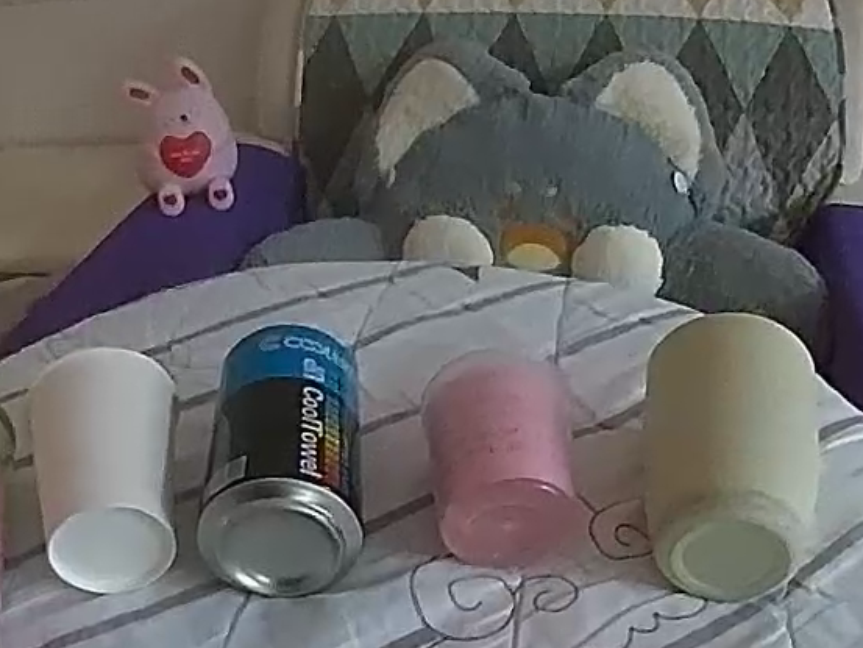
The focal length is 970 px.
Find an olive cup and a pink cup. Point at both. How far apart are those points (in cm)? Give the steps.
Olive cup: at (734, 458), depth ~ 34.4 cm
Pink cup: at (500, 458), depth ~ 35.9 cm
Offset in the image plane ~ 8.6 cm
Depth offset = 35.9 - 34.4 = 1.5 cm
Total distance = sqrt(offset in the image plane**2 + depth offset**2) = sqrt(8.6**2 + 1.5**2) = 8.7 cm
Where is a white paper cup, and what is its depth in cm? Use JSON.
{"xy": [106, 458], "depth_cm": 35.6}
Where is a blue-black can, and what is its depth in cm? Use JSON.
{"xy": [286, 458], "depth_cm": 34.9}
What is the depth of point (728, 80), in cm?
101.1
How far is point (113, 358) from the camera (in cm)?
39.0
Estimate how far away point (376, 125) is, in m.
1.04
